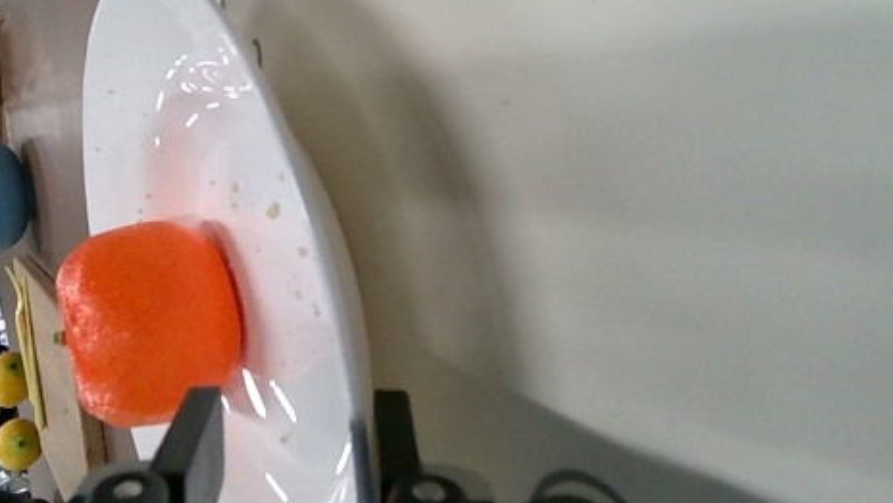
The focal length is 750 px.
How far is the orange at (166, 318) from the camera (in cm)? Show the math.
True size ~ 5.7 cm
Edges: (68, 341), (237, 302)
Size in the image = sqrt((237 - 68)**2 + (341 - 302)**2) = 173 px
Distance = focal length * true size / size in the image = 750 * 5.7 / 173 = 24.7 cm
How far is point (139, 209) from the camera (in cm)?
30.6
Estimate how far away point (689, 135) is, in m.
0.113
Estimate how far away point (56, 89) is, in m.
0.561
